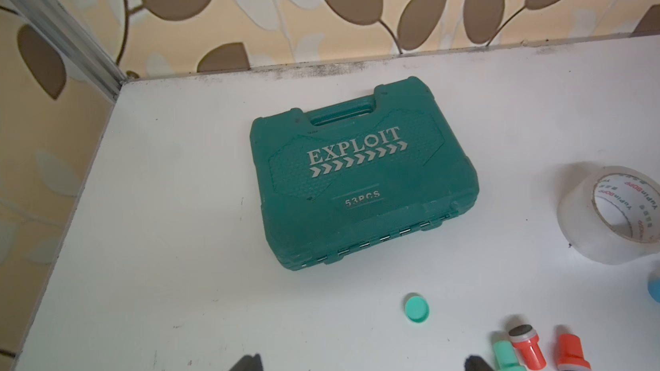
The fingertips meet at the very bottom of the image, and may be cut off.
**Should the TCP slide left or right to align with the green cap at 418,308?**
From what I can see, right.

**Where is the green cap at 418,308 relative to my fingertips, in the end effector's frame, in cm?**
It's 6.1 cm to the right, 12.7 cm down and 15.8 cm forward.

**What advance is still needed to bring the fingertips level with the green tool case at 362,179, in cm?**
Still 22.6 cm.

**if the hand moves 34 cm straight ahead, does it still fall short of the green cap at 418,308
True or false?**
False

